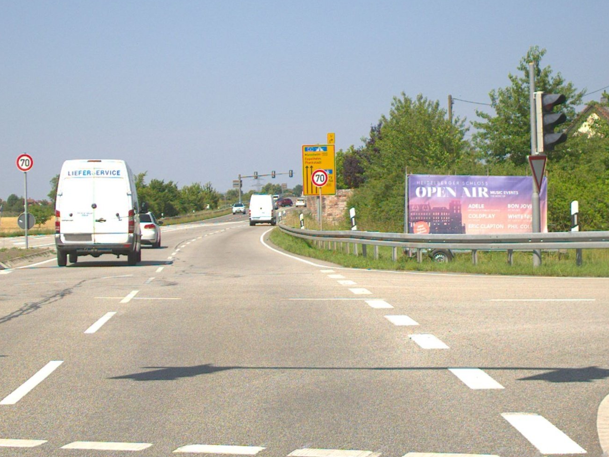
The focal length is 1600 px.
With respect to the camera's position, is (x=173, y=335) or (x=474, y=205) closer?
(x=173, y=335)

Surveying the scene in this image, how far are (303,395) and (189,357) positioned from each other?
3.10 meters

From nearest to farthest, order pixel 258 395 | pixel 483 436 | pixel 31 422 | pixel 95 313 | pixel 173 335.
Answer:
pixel 483 436
pixel 31 422
pixel 258 395
pixel 173 335
pixel 95 313

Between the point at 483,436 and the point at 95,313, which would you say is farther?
the point at 95,313

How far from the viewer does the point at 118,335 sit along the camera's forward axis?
1720 cm

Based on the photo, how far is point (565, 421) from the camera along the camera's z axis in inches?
412

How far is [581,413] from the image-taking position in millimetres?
10735

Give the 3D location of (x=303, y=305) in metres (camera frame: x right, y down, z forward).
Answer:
(-0.01, 1.04, 21.76)

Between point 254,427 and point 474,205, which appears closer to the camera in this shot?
point 254,427

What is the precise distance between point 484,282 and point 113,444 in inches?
680

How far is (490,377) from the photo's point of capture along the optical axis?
1282cm

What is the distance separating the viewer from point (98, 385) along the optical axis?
502 inches

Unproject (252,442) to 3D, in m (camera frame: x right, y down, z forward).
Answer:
(-0.31, 1.29, 9.70)

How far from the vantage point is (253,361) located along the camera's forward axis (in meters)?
14.4

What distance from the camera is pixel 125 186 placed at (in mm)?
38589

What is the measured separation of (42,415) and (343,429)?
7.11 ft

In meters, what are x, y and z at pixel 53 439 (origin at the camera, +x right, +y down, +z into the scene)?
(-1.54, 1.29, 9.84)

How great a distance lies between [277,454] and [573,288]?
15.4m

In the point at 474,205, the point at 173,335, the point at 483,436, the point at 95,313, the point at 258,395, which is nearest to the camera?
the point at 483,436

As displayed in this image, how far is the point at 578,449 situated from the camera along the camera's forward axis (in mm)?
9433

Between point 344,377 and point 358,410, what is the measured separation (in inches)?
79.9

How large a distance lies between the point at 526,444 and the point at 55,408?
3619 mm

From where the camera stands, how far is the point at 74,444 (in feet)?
31.9
